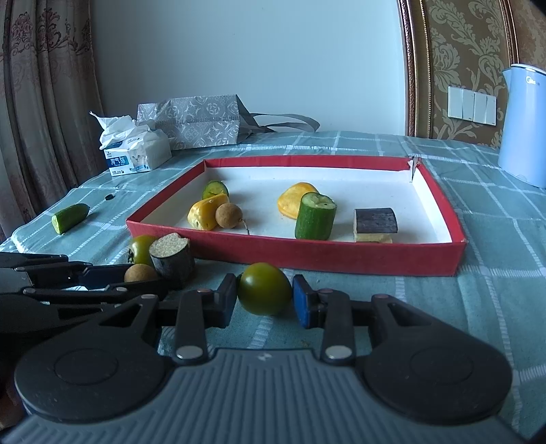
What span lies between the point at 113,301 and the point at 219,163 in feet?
0.954

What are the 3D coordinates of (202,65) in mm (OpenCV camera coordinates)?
(-215, -536, 768)

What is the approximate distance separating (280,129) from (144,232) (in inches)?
20.02

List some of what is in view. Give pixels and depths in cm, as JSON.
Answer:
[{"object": "green tomato", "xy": [264, 288], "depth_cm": 13.2}]

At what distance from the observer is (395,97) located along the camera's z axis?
628mm

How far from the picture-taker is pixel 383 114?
0.669 meters

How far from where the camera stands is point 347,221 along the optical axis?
0.253 metres

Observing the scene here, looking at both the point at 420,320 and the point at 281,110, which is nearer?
the point at 420,320

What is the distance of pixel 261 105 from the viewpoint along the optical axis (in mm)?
785

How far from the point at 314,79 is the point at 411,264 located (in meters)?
0.696

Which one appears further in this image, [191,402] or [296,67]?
[296,67]

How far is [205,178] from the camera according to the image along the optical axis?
1.262ft

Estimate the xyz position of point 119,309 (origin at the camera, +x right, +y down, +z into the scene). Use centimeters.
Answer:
(-4.9, 3.1, 7.2)

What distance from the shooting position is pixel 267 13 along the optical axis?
61.3 cm

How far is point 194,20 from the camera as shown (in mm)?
683

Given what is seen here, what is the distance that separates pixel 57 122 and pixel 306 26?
38.54 inches

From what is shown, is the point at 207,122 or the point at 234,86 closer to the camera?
the point at 207,122

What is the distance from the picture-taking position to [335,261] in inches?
7.16
